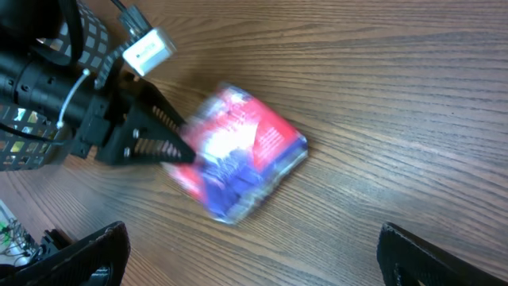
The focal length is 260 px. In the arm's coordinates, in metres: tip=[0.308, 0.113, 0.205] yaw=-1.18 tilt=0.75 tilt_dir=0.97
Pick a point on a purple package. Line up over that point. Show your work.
Purple package: pixel (248, 144)
Spot straight below the gripper: (342, 205)
Error right in the picture ≈ -0.086 m
Error up in the picture ≈ 0.066 m
Picture right, in the arm's axes = (cos(yaw), sin(yaw)) = (cos(-1.18), sin(-1.18)) = (0.381, -0.925)
Picture up, in the arm's axes = (-sin(yaw), cos(yaw)) = (0.925, 0.381)
Move = error right × picture right + error up × picture up = -0.086 × (0.381, -0.925) + 0.066 × (0.925, 0.381) = (0.028, 0.105) m
New position = tip + move = (0.308, 0.113) + (0.028, 0.105) = (0.336, 0.218) m
Distance to move = √(0.028² + 0.105²) = 0.109 m
Lined up before moving (within 0.02 m)? 0.109 ≥ 0.02, so no
